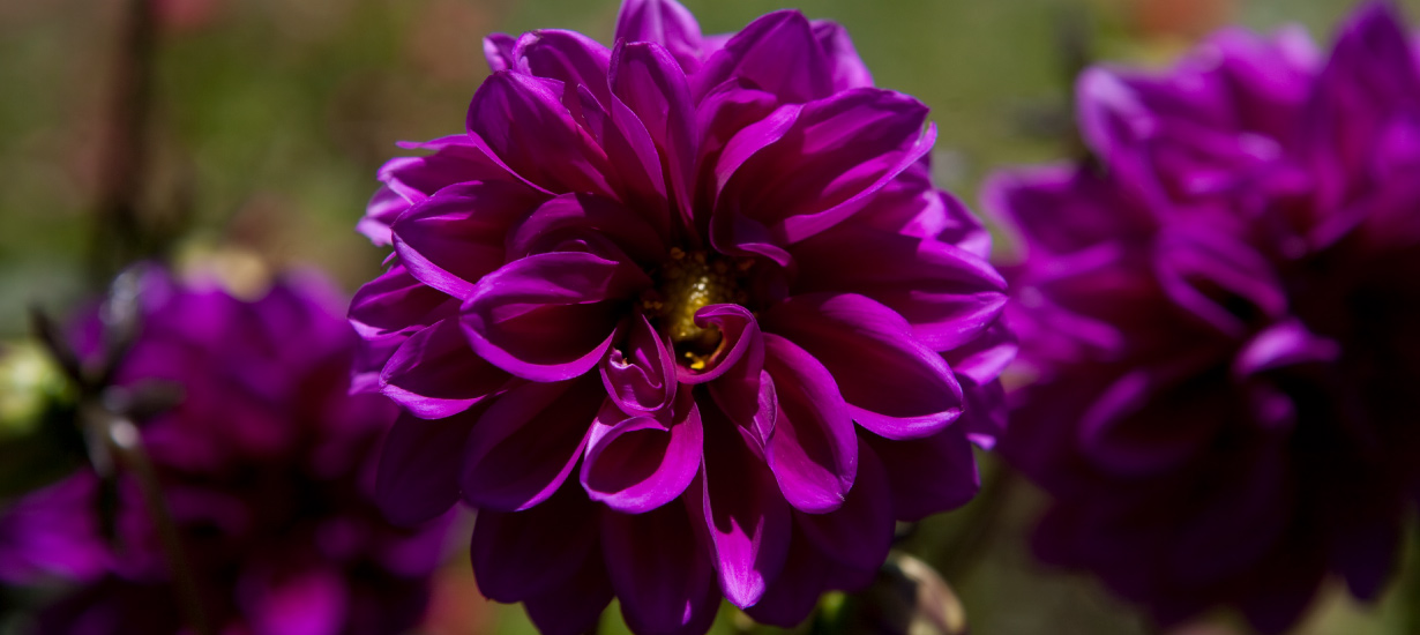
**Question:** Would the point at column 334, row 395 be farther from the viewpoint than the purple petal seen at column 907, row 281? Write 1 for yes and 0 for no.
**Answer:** 1

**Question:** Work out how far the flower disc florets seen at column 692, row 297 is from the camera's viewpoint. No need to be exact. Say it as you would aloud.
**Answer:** One hundred ninety-nine millimetres.

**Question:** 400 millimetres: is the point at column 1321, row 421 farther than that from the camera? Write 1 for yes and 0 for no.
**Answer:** 0

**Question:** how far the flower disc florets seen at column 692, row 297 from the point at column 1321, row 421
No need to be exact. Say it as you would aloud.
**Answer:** One hundred forty-five millimetres.

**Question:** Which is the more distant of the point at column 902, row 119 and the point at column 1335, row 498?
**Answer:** The point at column 1335, row 498.

